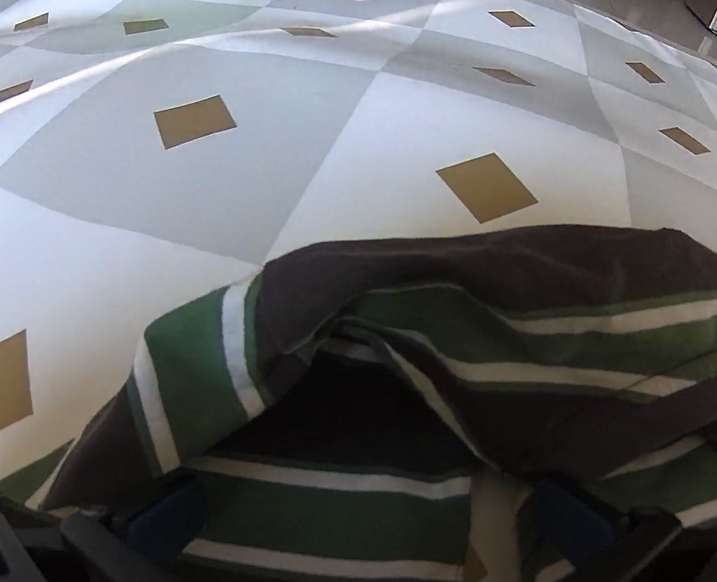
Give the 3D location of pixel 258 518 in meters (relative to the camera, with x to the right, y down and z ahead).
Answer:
(-0.030, 0.065, 0.135)

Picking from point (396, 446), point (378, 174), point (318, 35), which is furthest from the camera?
point (318, 35)

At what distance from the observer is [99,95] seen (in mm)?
282

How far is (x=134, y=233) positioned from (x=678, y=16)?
2.819 m

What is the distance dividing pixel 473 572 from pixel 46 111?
0.335 meters

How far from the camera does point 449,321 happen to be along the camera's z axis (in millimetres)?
135

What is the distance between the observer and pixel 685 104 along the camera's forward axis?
450mm

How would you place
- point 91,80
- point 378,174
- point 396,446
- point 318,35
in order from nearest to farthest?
point 396,446, point 378,174, point 91,80, point 318,35

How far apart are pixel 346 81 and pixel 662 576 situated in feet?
1.023

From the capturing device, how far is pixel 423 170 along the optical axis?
0.259 meters

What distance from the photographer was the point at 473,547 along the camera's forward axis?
14.1 centimetres

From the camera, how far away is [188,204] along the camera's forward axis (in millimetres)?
229

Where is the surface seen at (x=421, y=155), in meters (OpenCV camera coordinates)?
(0.034, -0.074, 0.267)

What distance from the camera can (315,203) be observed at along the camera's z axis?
0.236m

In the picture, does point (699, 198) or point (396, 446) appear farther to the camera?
point (699, 198)

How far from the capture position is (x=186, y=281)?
0.201 metres

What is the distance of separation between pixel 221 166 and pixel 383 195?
84 millimetres

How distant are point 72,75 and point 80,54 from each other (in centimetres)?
8.9

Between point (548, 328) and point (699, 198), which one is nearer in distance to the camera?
point (548, 328)

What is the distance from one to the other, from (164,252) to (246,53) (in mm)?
197

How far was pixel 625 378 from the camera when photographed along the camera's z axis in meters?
0.125

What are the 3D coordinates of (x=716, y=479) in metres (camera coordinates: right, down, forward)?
(0.120, 0.058, 0.130)
